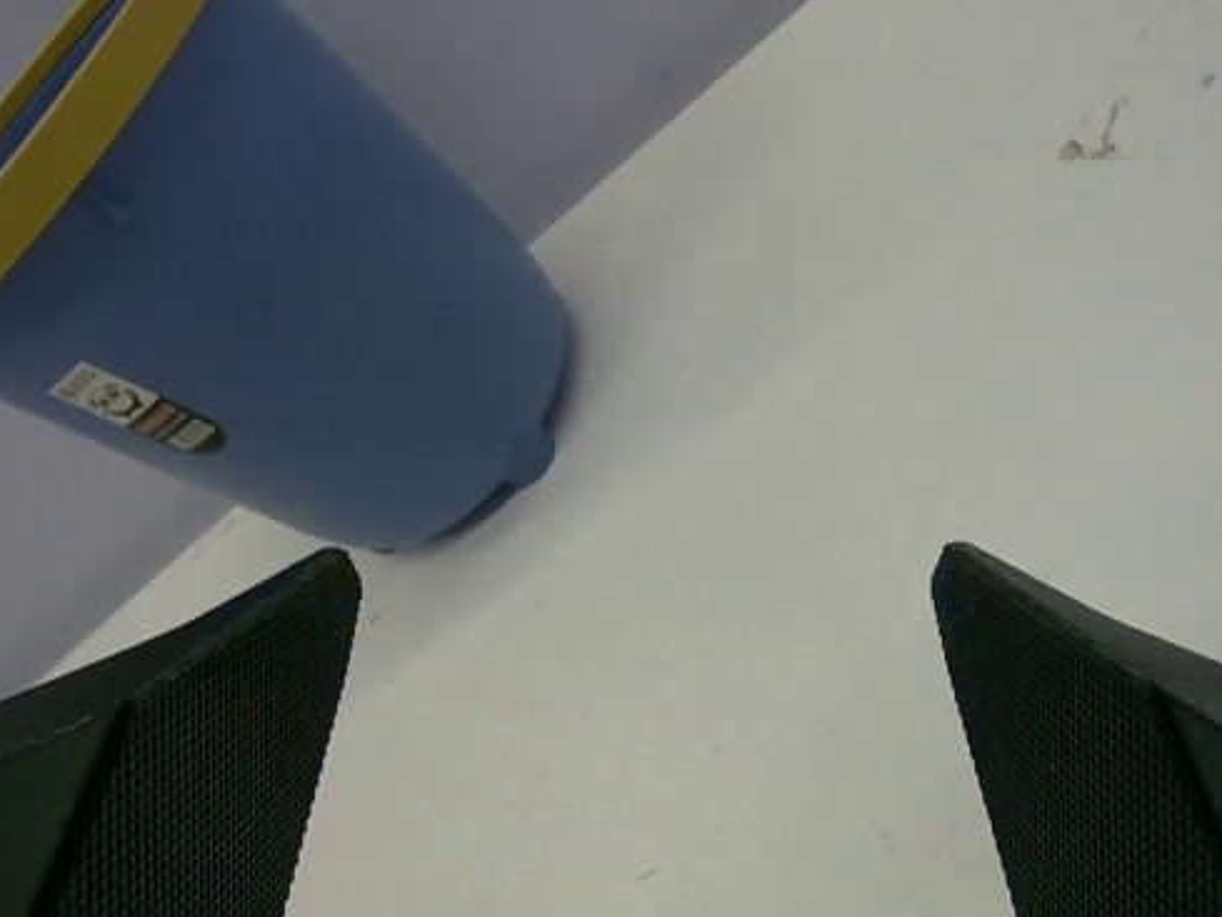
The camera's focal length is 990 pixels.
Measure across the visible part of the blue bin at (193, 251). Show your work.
True size ~ 33.0 cm
Edge pixels: (4, 106), (485, 500)
Apparent size = sqrt((485 - 4)**2 + (500 - 106)**2) = 622 px
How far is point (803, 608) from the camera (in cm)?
38.2
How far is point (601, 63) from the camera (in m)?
0.632
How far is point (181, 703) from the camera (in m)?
0.094
